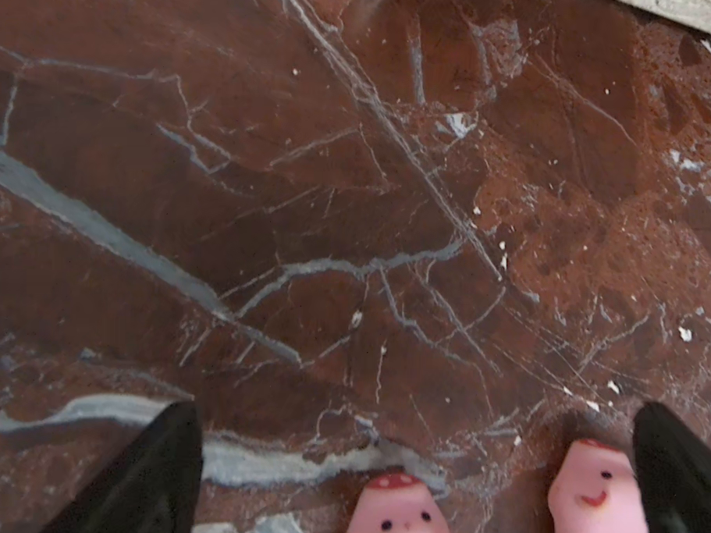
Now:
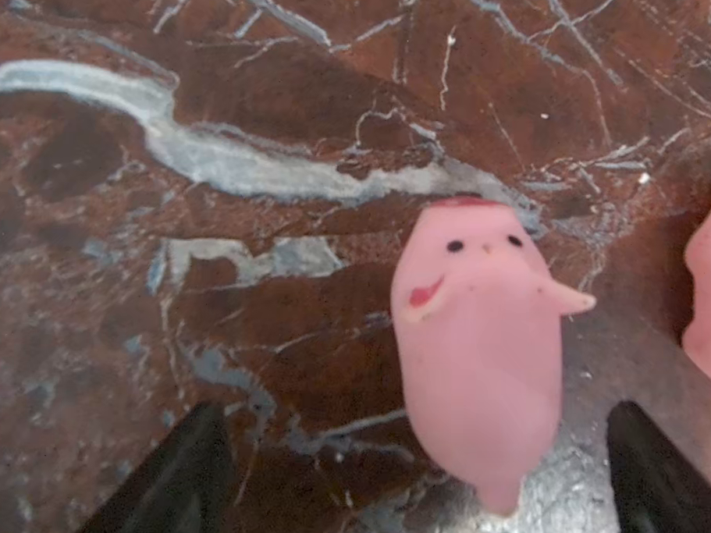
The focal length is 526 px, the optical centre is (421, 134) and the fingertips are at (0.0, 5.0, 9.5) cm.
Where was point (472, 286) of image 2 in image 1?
out of view
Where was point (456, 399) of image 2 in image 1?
out of view
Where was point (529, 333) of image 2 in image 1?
out of view
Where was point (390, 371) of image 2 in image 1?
out of view
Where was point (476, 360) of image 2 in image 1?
out of view
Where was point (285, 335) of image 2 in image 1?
out of view
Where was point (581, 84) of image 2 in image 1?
[472, 373]
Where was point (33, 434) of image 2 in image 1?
out of view
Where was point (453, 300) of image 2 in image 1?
out of view
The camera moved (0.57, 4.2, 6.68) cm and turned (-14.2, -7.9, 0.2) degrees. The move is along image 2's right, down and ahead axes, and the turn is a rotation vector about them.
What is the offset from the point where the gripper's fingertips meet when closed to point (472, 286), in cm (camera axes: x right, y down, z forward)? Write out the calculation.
Match in image 1: out of view, so can't triangulate
Estimated depth ~ 8.8 cm
Right of the camera ~ 0.8 cm
Down from the camera ~ 2.4 cm
From the fingertips = (right, down, depth) - fingertips = (0.8, 2.4, 8.8) - (0.0, 5.0, 9.5) = (0.8, -2.6, -0.7) cm
Between the fingers? no
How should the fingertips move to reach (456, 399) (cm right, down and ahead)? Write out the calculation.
Match in image 1: out of view, so can't triangulate
Estimated depth ~ 8.9 cm
Right of the camera ~ 0.6 cm
Down from the camera ~ 4.2 cm
From the fingertips = (right, down, depth) - fingertips = (0.6, 4.2, 8.9) - (0.0, 5.0, 9.5) = (0.6, -0.8, -0.6) cm
Between the fingers? maybe
